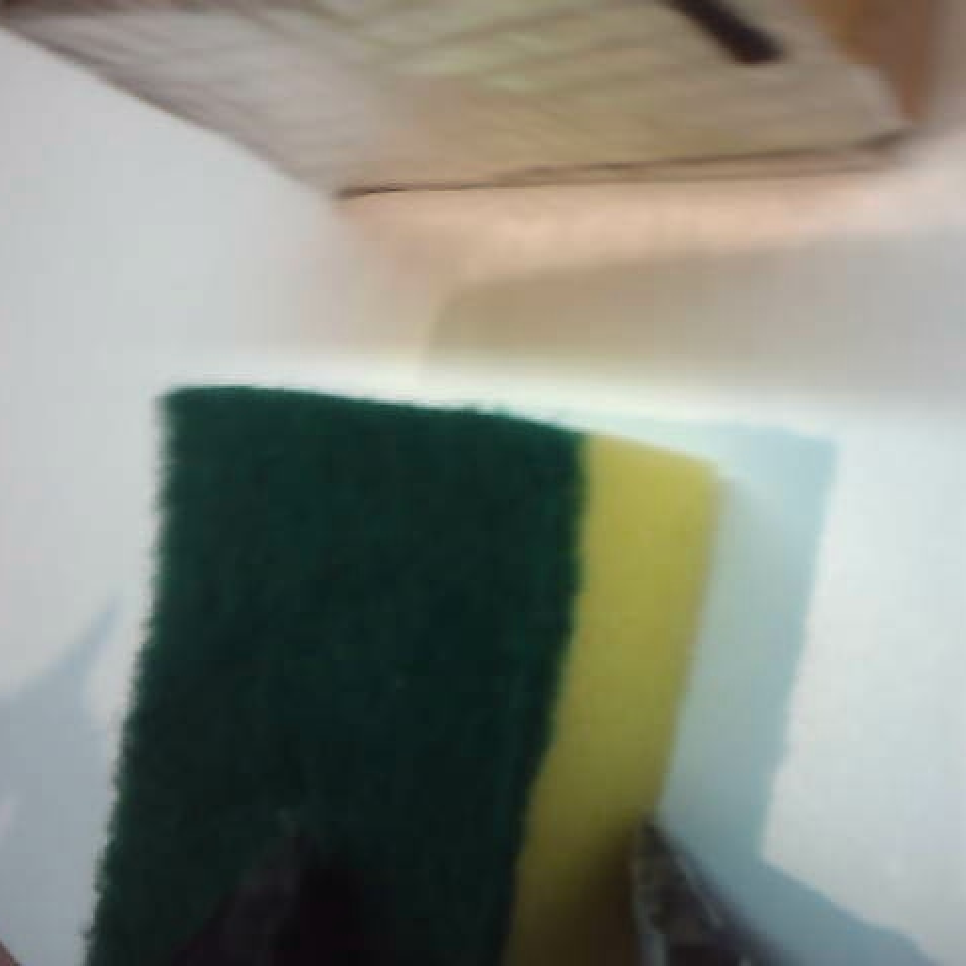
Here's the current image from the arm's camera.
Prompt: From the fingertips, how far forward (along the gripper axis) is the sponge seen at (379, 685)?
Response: The remaining forward travel before the fingers are even with the sponge seen at (379, 685) is 5 mm.

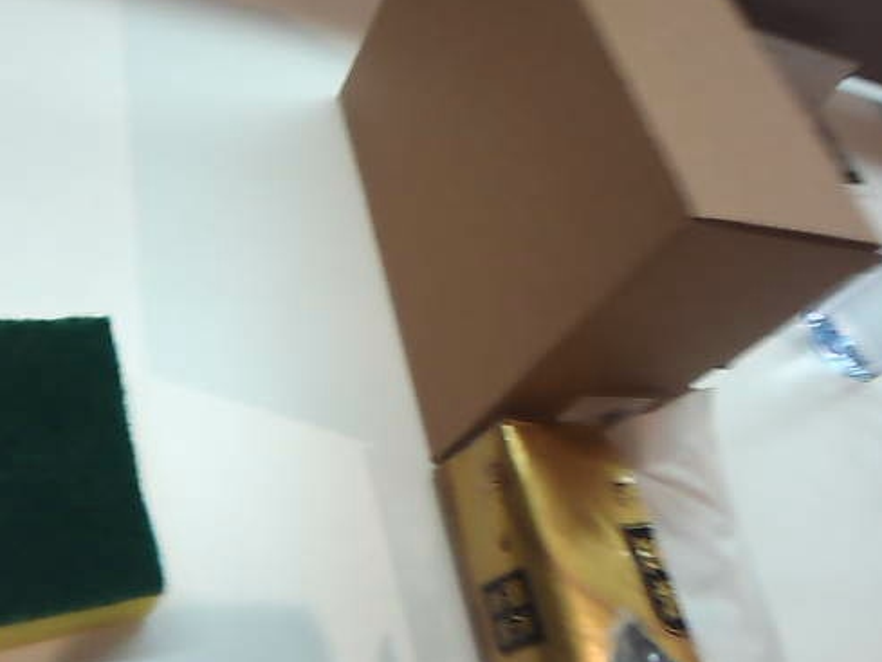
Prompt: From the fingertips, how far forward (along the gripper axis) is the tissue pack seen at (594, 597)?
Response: The remaining forward travel before the fingers are even with the tissue pack seen at (594, 597) is 141 mm.

